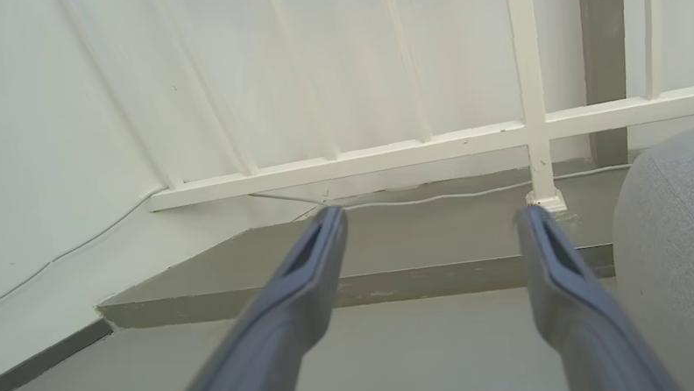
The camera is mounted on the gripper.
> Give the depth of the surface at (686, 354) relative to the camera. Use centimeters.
Roughly 30.6 cm from the viewpoint.
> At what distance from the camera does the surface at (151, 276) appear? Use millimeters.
1102 mm.
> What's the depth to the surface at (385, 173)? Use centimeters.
111.6 cm or so.
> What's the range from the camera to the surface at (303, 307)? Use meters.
About 0.085 m.
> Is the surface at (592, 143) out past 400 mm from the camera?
Yep
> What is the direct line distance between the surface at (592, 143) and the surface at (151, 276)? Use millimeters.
Approximately 1082 mm.
